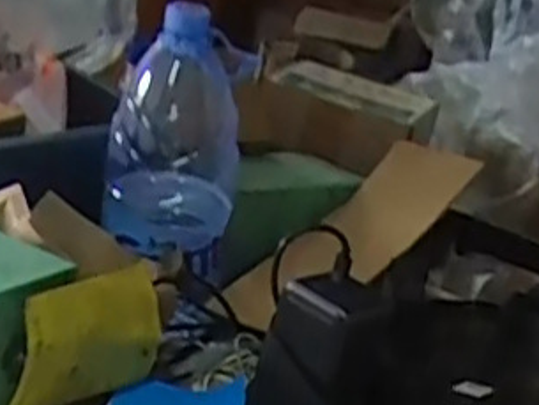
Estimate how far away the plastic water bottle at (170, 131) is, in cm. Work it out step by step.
Opposite edges: (183, 1), (157, 259)
Real size ≈ 19.7 cm
Size in the image = √((183 - 157)² + (259 - 1)²) = 259 px
Focal length ≈ 990 px
Depth = focal length · real size / size in the image = 990 · 19.7 / 259 = 75.3 cm
